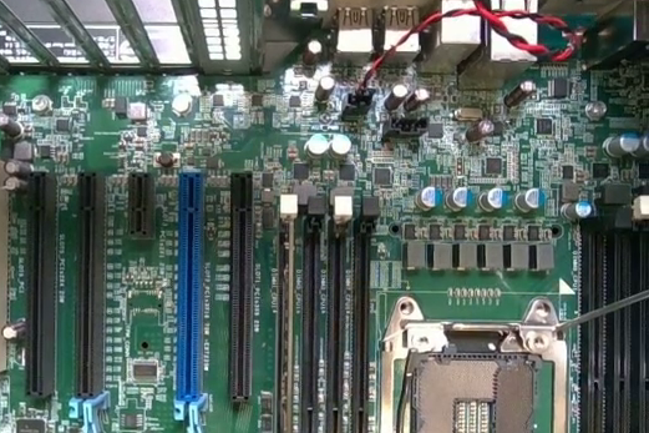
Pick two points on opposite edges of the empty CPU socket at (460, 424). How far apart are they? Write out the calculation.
True span ≈ 4.8 cm
Edge pixels: (415, 423), (531, 426)
Apparent span = √((531 − 415)² + (426 − 423)²) = 116 px
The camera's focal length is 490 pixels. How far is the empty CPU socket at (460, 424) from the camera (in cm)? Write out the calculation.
Depth = focal length × true span / apparent span = 490 × 4.8 / 116 = 20.3 cm
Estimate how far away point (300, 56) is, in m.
0.204
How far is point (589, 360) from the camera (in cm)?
19.8
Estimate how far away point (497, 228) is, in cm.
20.2
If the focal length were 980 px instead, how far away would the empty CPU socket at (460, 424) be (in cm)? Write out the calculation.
Depth = focal length × true span / apparent span = 980 × 4.8 / 116 = 40.6 cm
